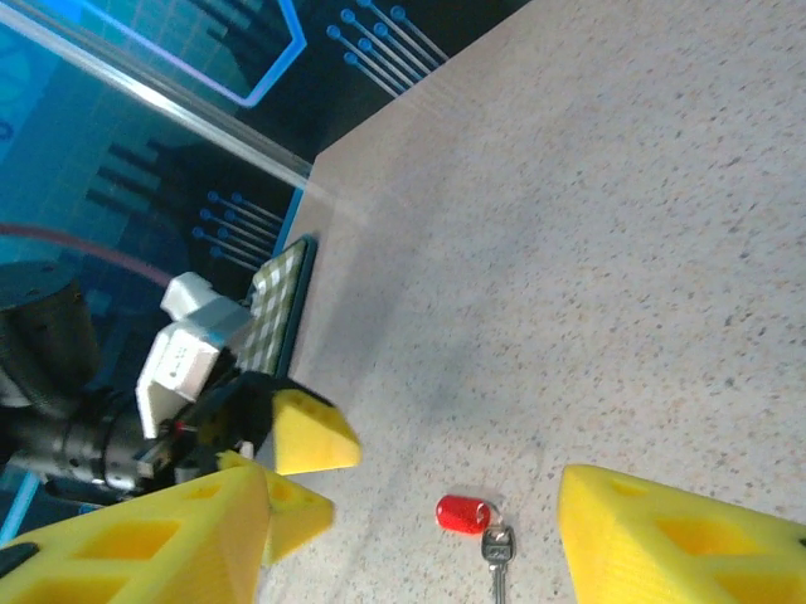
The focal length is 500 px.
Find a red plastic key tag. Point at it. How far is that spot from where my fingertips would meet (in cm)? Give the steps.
Where the fingertips would meet: at (412, 490), depth ≈ 9.3 cm
Red plastic key tag: at (460, 515), depth ≈ 32.5 cm
Forward = object depth - fingertip depth = 32.5 - 9.3 = 23.2 cm
Right of the fingertips ≈ 3.5 cm
Down from the fingertips ≈ 10.3 cm
Distance = √(forward² + right² + down²) = √(23.2² + 3.5² + 10.3²) = 25.6 cm
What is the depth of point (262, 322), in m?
0.78
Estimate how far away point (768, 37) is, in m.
0.29
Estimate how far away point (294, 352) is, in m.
0.66
